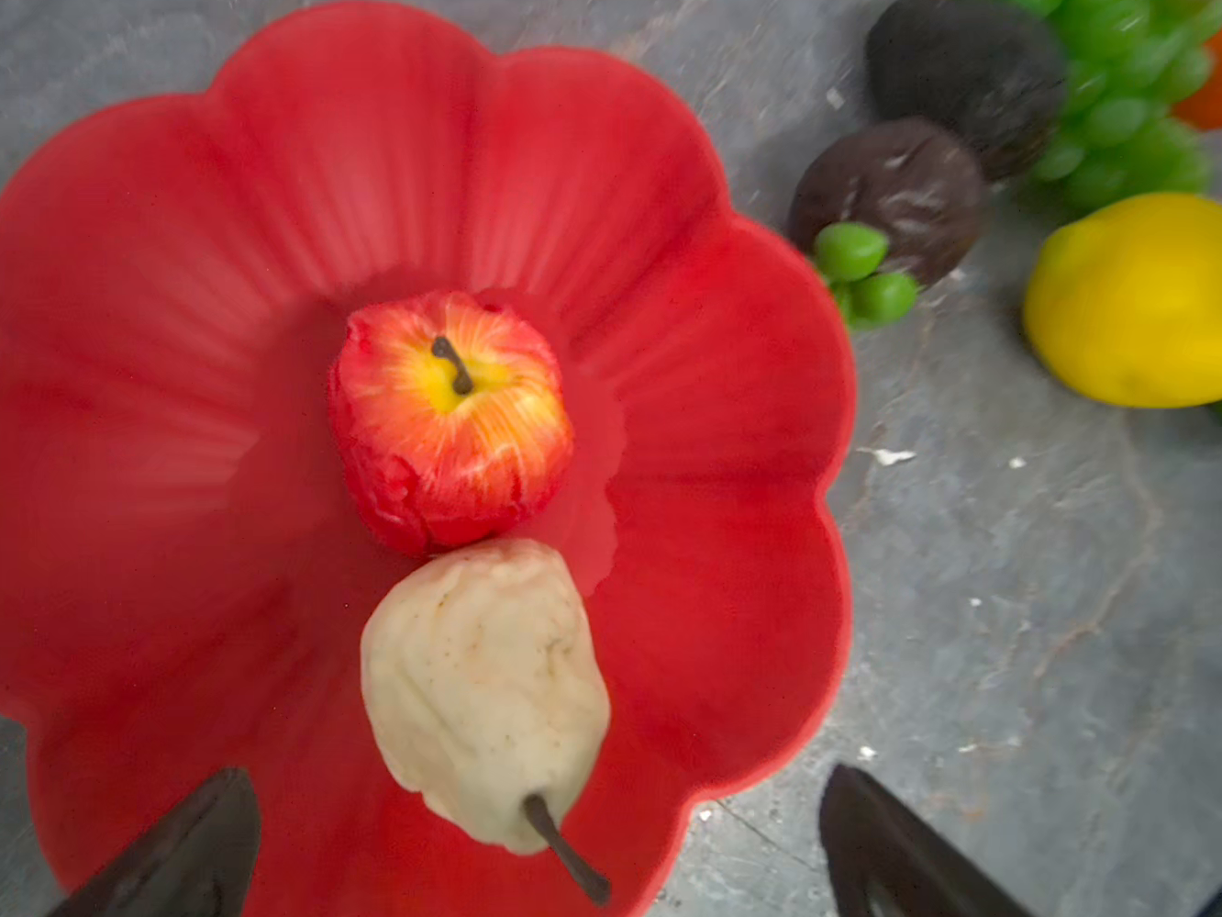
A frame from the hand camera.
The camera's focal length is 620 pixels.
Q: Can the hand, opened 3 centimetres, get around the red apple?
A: nope
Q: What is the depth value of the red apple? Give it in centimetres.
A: 15.1
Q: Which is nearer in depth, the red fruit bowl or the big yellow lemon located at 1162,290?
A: red fruit bowl
